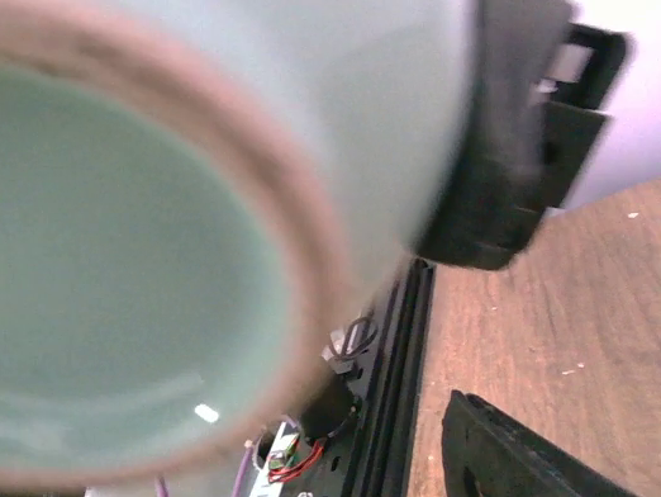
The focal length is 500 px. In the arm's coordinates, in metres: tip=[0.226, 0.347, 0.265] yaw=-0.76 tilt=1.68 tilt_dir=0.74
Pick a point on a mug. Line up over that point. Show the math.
Mug: at (150, 161)
Going straight down, the gripper lands: below the image
Gap right in the image ≈ 0.025 m
Gap up in the image ≈ -0.045 m (measured parallel to the ground, though from here the point appears above the landing spot)
Image right, in the arm's axes = (cos(yaw), sin(yaw)) = (cos(-0.76), sin(-0.76)) = (0.725, -0.689)
Image up, in the arm's axes = (-sin(yaw), cos(yaw)) = (0.689, 0.725)
Move = gap right × image right + gap up × image up = 0.025 × (0.725, -0.689) + (-0.045) × (0.689, 0.725) = (-0.013, -0.050) m
Target = tip + move = (0.226, 0.347) + (-0.013, -0.050) = (0.213, 0.297) m
Length of the move = √((-0.013)² + (-0.050)²) = 0.052 m
Lined up to begin with (within 0.02 m)? 0.052 ≥ 0.02, so no
